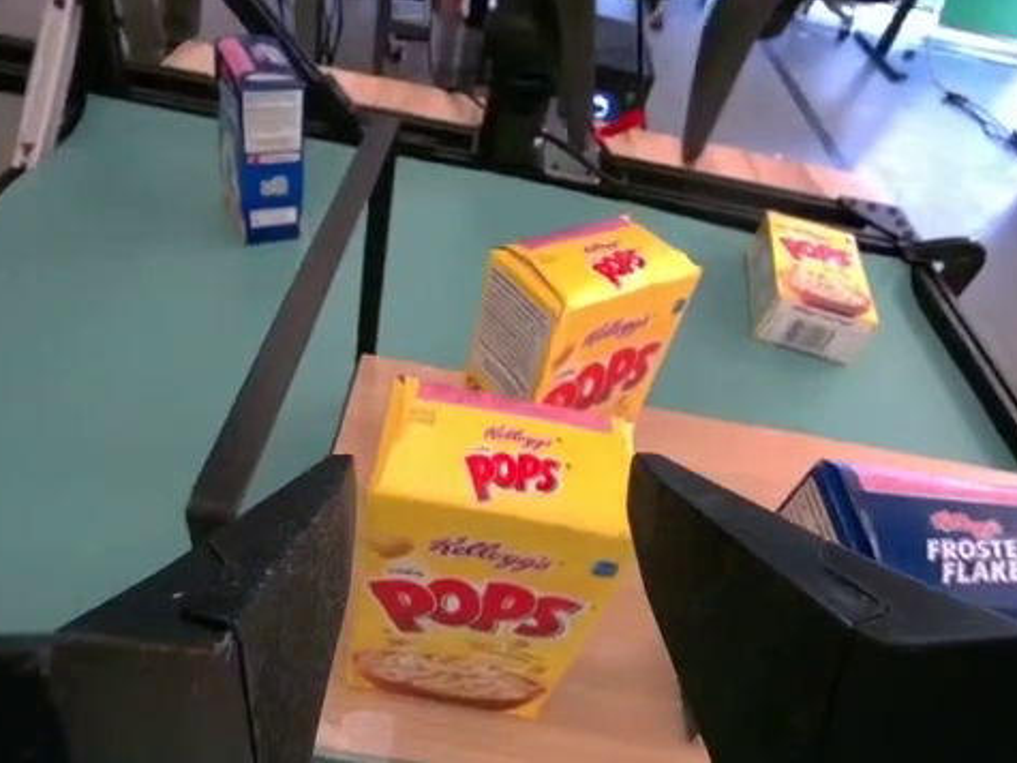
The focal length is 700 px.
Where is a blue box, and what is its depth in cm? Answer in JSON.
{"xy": [255, 73], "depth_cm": 42.9}
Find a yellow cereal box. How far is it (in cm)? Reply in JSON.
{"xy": [493, 530], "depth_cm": 17.9}
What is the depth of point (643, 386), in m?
0.301
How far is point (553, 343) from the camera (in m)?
0.244
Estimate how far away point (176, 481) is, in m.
0.355
